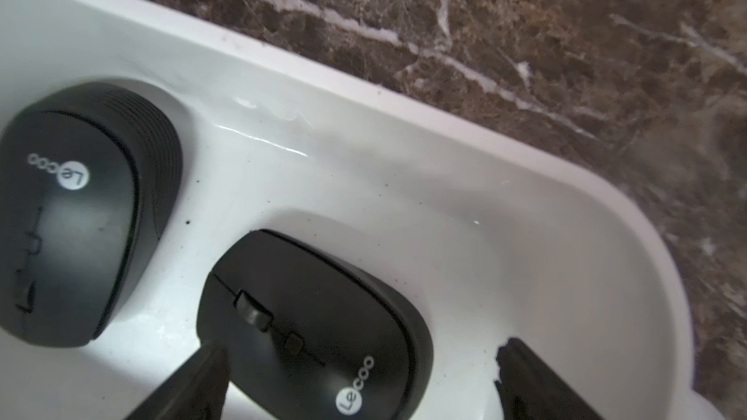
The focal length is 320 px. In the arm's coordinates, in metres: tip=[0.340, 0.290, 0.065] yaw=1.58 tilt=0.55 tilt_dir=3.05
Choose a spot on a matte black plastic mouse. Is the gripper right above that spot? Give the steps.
Matte black plastic mouse: pixel (325, 338)
Spot straight below the gripper: (356, 330)
Offset right in the image ≈ -0.011 m
Offset up in the image ≈ -0.003 m
Image right, in the arm's axes = (cos(yaw), sin(yaw)) = (cos(1.58), sin(1.58)) = (-0.009, 1.000)
Image up, in the arm's axes = (-sin(yaw), cos(yaw)) = (-1.000, -0.009)
Move = offset right × image right + offset up × image up = -0.011 × (-0.009, 1.000) + (-0.003) × (-1.000, -0.009) = (0.003, -0.011) m
New position = tip + move = (0.340, 0.290) + (0.003, -0.011) = (0.343, 0.279) m
Length of the move = √(0.003² + (-0.011)²) = 0.011 m
Lined up (within 0.02 m)? 0.011 < 0.02, so yes
